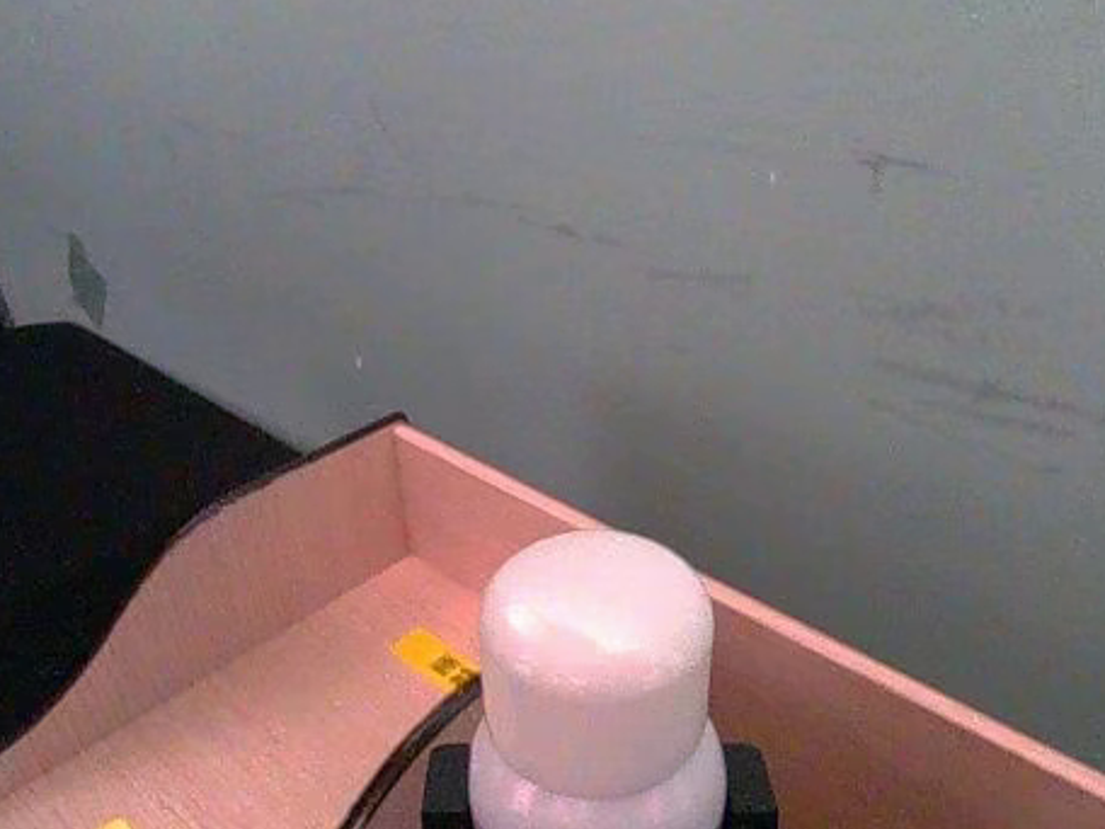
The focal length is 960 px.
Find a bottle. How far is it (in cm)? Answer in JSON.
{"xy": [597, 757], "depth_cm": 12.9}
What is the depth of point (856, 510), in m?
0.324
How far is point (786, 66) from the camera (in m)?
0.270
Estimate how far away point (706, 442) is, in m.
0.357
